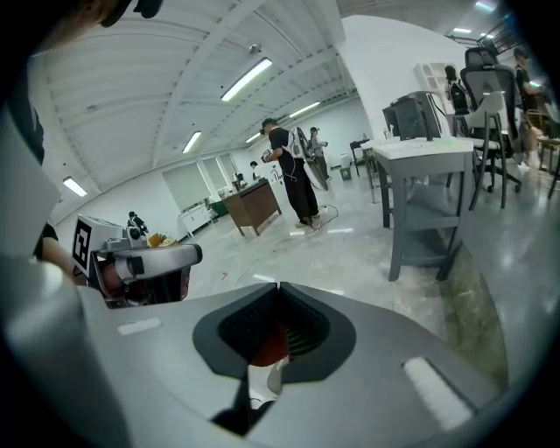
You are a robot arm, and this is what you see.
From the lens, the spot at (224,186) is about 532.1 centimetres away.
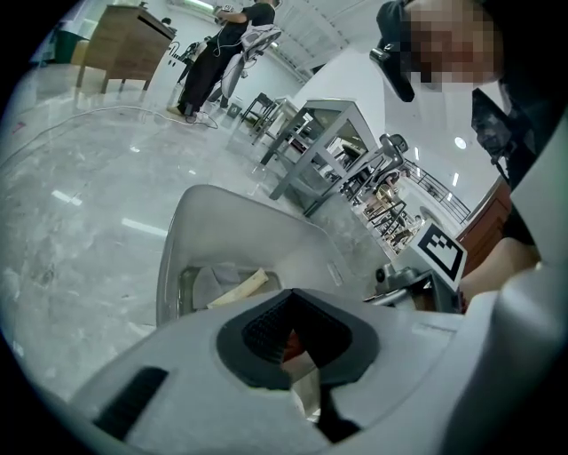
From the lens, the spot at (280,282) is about 45.2 centimetres away.
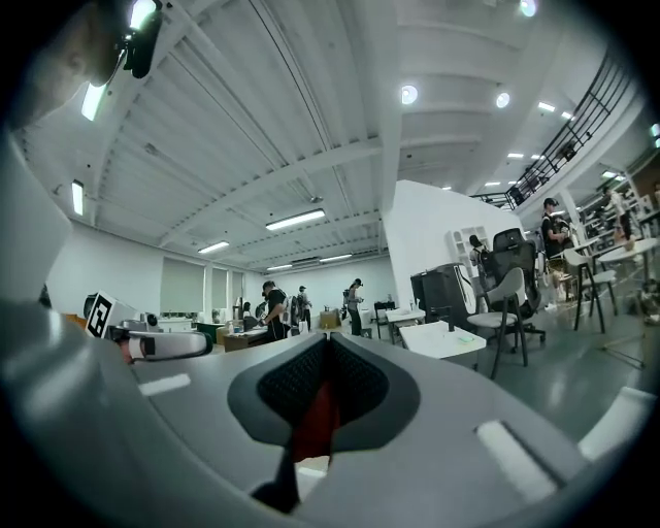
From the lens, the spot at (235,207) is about 247.6 centimetres away.
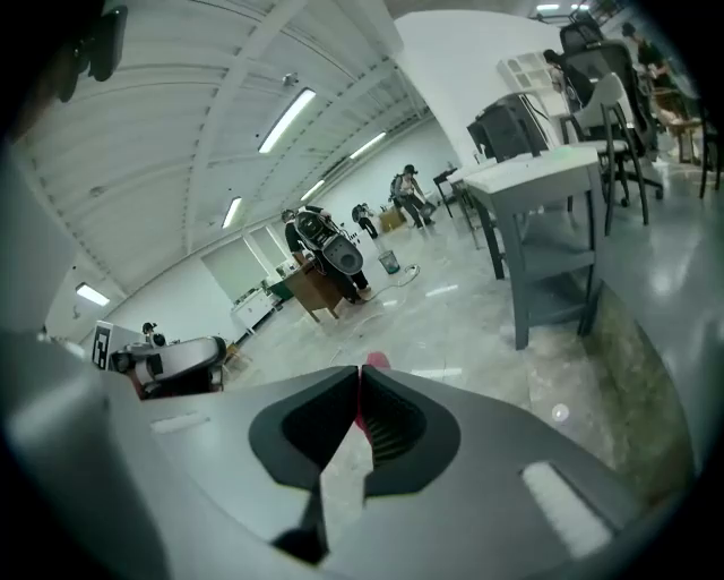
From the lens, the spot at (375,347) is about 126.6 centimetres away.
